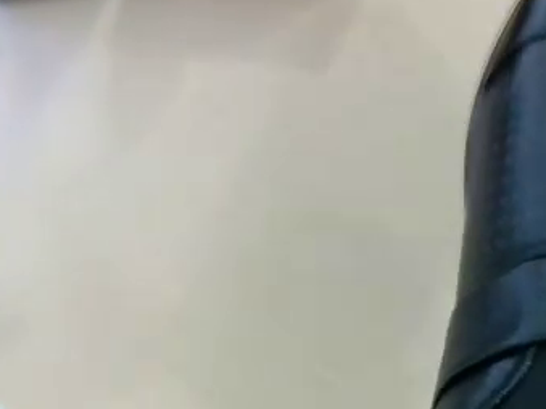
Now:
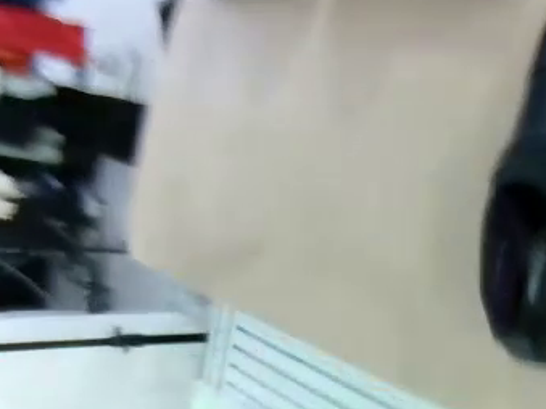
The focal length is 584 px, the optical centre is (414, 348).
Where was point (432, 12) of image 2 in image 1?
[244, 7]
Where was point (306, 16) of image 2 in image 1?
[89, 20]
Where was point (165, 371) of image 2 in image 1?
out of view
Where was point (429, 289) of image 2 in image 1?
[232, 383]
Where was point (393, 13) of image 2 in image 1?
[194, 11]
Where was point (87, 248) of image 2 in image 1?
out of view
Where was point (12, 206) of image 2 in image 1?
out of view
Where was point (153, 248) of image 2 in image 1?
out of view
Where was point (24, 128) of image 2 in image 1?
out of view
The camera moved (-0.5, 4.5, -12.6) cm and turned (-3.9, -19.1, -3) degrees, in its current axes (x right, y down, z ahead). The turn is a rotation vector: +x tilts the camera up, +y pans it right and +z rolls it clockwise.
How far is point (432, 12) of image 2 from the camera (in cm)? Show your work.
In image 1: (244, 7)
Lens distortion: too large to triangulate
Depth ≈ 46.6 cm
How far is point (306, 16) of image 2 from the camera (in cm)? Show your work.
In image 1: (89, 20)
Lens distortion: too large to triangulate
Depth ≈ 55.1 cm
